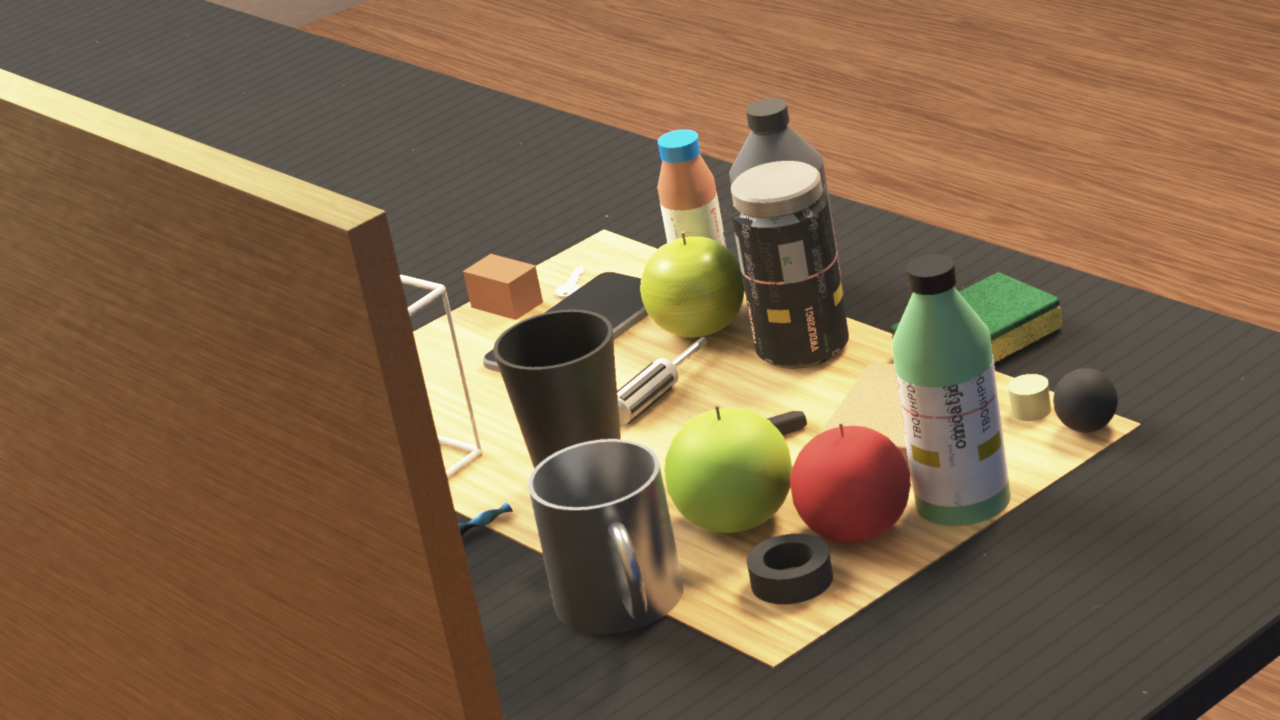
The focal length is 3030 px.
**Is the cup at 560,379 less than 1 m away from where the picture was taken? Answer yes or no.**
No

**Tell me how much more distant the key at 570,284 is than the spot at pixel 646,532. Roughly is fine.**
0.5 m

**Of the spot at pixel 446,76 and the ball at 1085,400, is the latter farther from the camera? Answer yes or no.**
No

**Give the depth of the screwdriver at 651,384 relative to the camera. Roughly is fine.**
2.1 m

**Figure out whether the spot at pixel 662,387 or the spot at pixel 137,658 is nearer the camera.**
The spot at pixel 137,658

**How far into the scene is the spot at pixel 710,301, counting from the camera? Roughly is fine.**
2.2 m

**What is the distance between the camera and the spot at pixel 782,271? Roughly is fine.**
2.1 m

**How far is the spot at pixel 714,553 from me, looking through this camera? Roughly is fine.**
2.0 m

